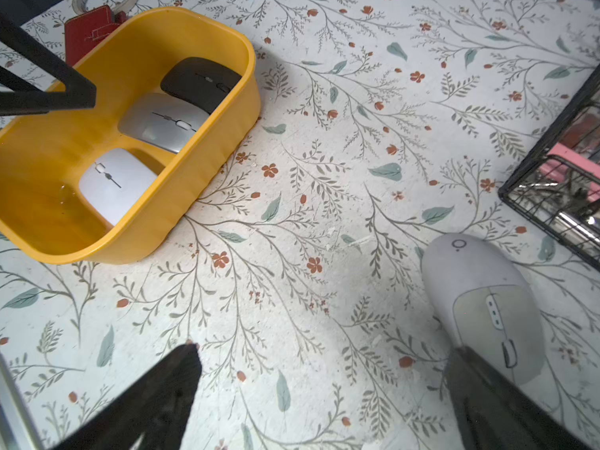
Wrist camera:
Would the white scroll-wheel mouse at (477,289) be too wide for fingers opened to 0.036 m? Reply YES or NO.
YES
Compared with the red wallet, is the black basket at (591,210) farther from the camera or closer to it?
closer
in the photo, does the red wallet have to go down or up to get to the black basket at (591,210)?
down
